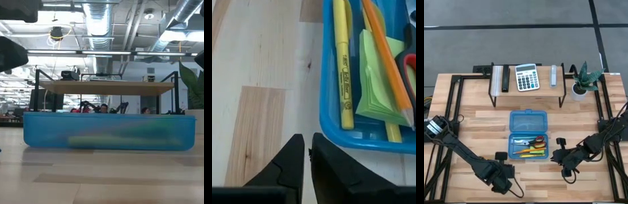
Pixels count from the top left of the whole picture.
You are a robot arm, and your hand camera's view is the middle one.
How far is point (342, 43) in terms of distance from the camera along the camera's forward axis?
0.622 ft

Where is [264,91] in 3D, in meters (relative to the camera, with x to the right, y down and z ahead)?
(-0.043, -0.009, 0.179)

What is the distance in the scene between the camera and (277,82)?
18.4 centimetres

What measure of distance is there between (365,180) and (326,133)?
95mm

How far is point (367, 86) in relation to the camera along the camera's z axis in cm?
15.5

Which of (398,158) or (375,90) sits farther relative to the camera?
(398,158)

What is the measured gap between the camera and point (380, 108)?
149 millimetres

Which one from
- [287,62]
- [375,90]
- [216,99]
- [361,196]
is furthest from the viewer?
[287,62]

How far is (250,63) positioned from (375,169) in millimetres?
135

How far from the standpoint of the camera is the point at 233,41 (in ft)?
0.638

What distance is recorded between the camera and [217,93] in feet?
0.570

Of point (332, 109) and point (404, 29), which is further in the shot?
point (404, 29)

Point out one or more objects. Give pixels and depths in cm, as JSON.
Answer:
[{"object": "yellow pen", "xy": [343, 69], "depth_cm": 18.0}, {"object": "orange pencil", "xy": [384, 58], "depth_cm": 16.7}]

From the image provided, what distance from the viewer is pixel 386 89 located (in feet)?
0.514

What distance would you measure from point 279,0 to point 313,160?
186mm

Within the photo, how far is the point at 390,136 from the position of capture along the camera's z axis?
0.557 ft

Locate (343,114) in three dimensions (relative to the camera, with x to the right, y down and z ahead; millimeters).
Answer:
(22, 10, 170)

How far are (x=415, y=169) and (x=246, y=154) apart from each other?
5.04 inches
